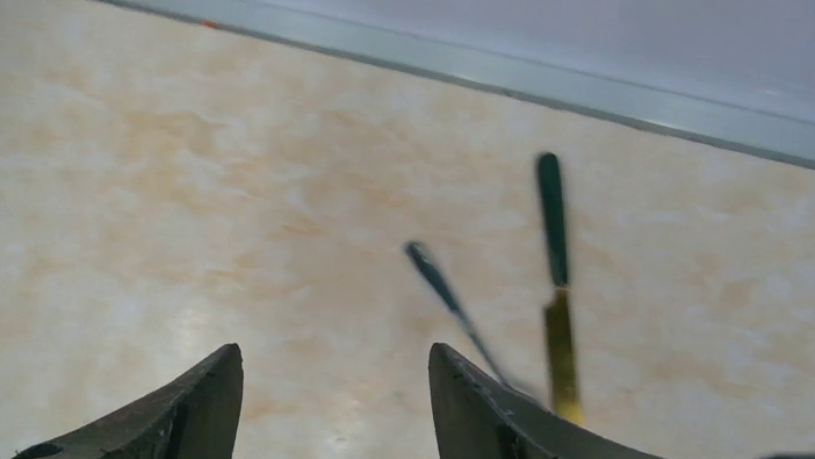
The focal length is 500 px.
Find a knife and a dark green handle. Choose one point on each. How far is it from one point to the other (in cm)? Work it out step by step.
Knife: at (564, 394), depth ~ 30.4 cm
Dark green handle: at (548, 165), depth ~ 31.7 cm
Gap across the image ~ 14.2 cm
Depth gap = 31.7 - 30.4 = 1.3 cm
Distance = sqrt(gap across the image**2 + depth gap**2) = sqrt(14.2**2 + 1.3**2) = 14.3 cm
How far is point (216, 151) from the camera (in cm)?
37.1
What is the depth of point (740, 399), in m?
0.28
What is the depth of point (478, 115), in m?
0.33
